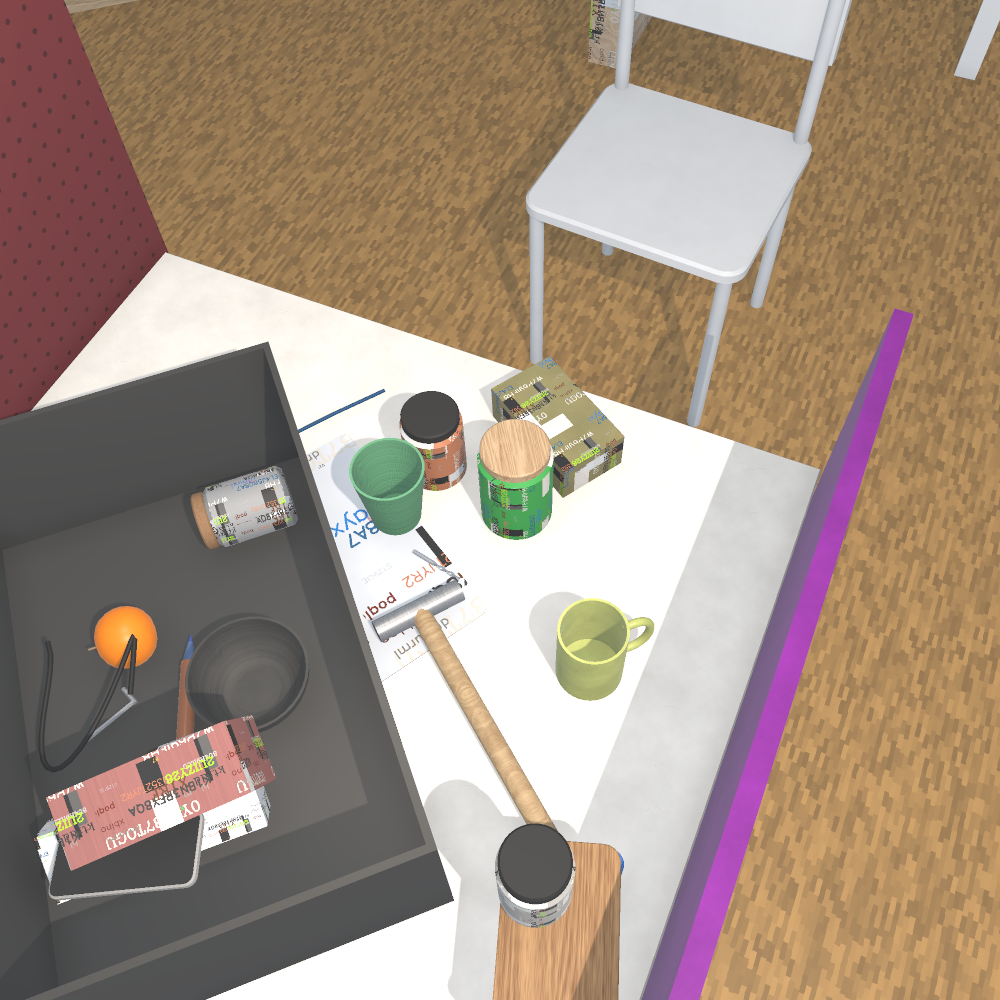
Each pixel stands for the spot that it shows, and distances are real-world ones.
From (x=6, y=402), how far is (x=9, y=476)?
0.748 feet

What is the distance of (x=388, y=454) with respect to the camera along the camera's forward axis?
48.83 inches

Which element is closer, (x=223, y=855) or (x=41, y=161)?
(x=223, y=855)

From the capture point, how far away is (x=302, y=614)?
3.982 ft

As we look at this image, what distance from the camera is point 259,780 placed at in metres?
0.895

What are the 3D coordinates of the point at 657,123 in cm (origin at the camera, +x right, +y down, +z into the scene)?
(31.2, -74.5, 201.4)

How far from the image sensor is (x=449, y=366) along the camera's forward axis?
55.61 inches

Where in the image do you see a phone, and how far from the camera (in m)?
[134,866], 0.953 m

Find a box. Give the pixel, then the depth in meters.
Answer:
[160, 790], 0.856 meters

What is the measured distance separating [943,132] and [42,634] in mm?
2505

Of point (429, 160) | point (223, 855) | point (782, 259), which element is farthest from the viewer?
point (429, 160)

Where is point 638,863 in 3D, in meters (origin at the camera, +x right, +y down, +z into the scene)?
(0.144, 0.377, 1.055)

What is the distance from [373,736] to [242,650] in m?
0.185

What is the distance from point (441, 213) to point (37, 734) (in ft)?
5.774

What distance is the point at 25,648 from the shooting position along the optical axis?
1.200 meters

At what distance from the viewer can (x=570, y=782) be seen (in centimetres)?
110.2

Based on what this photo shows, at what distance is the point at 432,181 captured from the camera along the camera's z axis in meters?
2.619

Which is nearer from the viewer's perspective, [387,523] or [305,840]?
[305,840]

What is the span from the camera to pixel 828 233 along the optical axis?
2.481 metres
